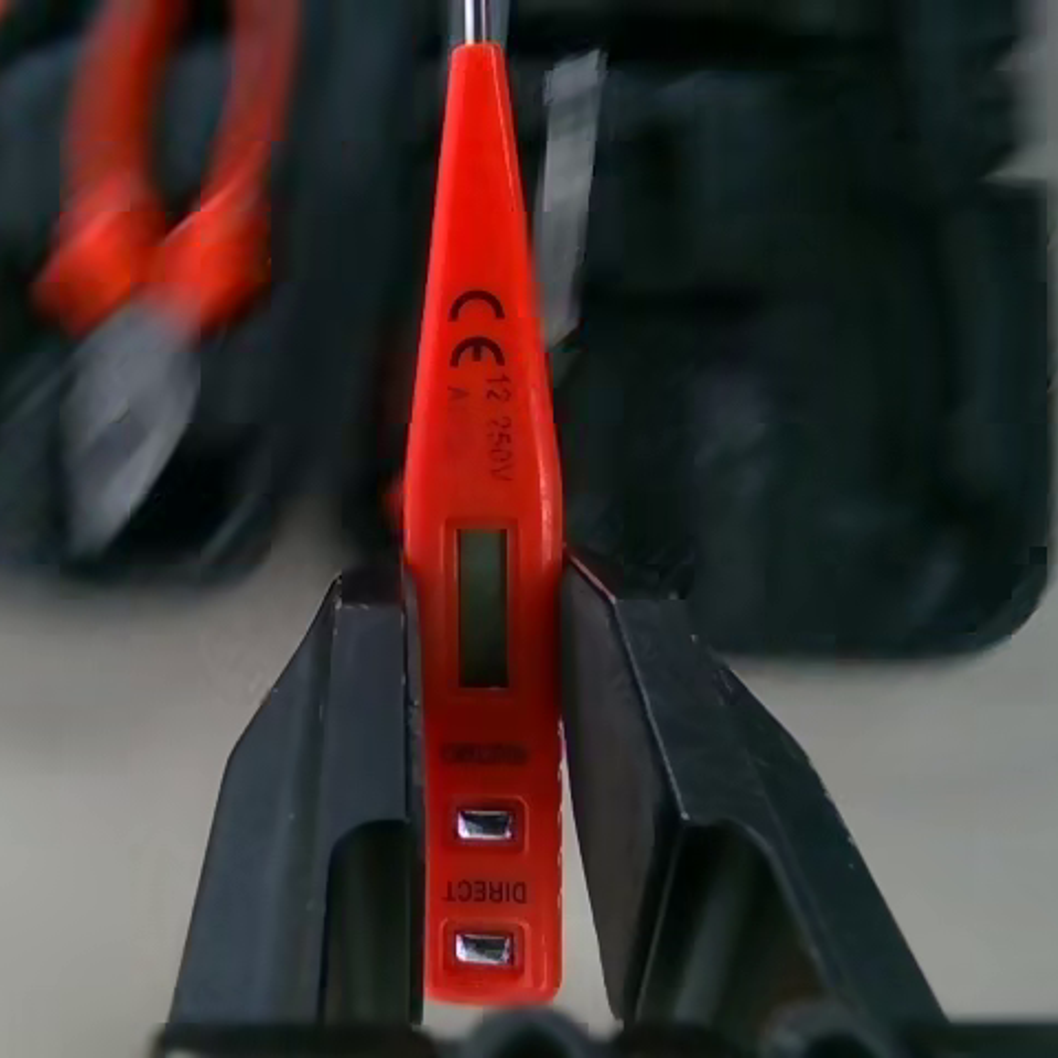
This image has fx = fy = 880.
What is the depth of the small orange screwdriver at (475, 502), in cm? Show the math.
Actual size ≈ 1.6 cm
Opposite edges: (406, 502), (560, 502)
Apparent size = 560 - 406 = 154 px
Distance from the camera = focal length · actual size / apparent size = 880 · 1.6 / 154 = 9.1 cm
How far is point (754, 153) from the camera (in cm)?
19.2
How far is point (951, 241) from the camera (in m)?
0.194
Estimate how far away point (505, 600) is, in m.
0.090
